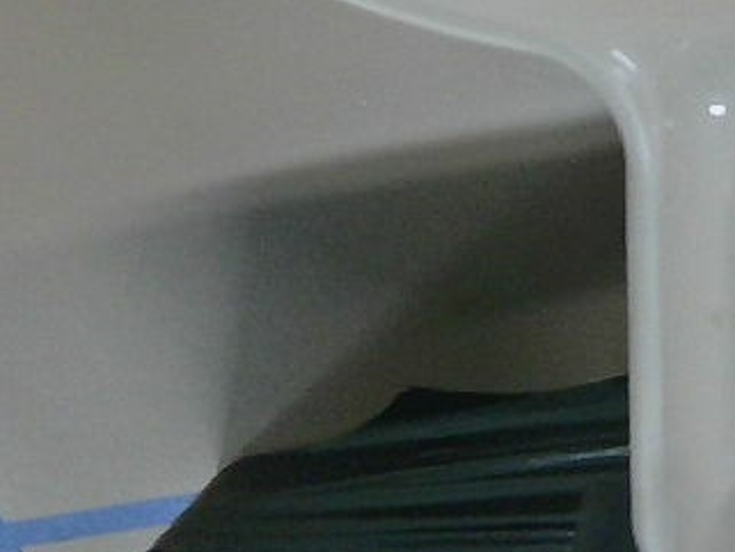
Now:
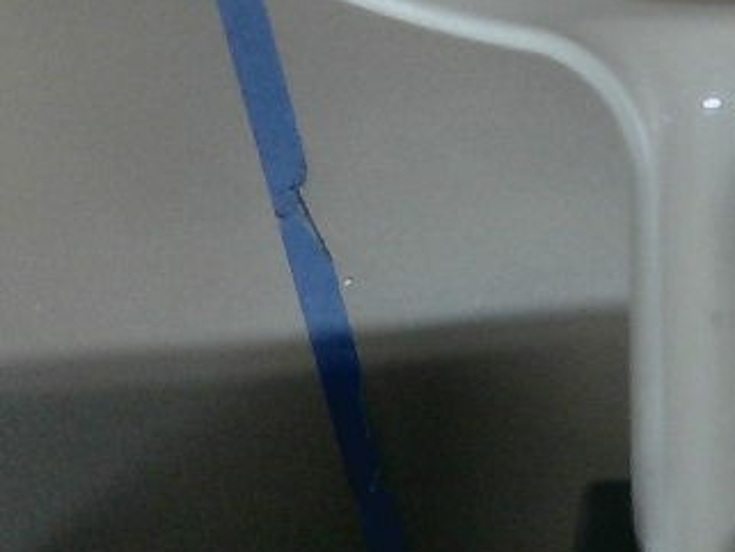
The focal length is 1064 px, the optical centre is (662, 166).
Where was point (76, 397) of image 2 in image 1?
[403, 187]
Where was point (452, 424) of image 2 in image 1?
out of view
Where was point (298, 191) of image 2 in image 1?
out of view
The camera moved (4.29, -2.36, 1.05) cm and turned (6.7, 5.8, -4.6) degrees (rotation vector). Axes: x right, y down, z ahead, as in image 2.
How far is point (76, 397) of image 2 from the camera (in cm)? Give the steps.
Match in image 1: (403, 187)
Lens distortion: small
With the camera's turn undone = (403, 187) rotated by (-6.7, -5.8, 4.6) degrees = (277, 289)
Disparity in x = 277 − 76 = 201 px
Pixels from centre = 277 − 662 = -385 px
Depth = (focal length × move right − pixels from centre × move ahead) ÷ disparity = (1064 × 4.29 − (-385) × 1.05) ÷ 201 = (4564.56 − (-404.25)) ÷ 201 = 4968.81 ÷ 201 = 24.7 cm
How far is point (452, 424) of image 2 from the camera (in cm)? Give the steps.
Match in image 1: out of view, so can't triangulate
Estimated depth ≈ 24.5 cm
